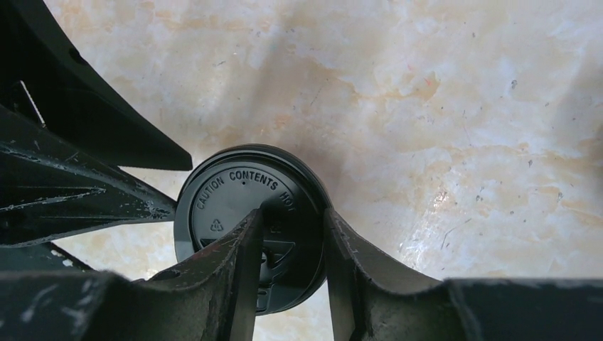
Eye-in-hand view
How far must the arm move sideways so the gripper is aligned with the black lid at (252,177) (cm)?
Left by 2.0cm.
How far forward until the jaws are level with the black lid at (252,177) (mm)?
14mm.
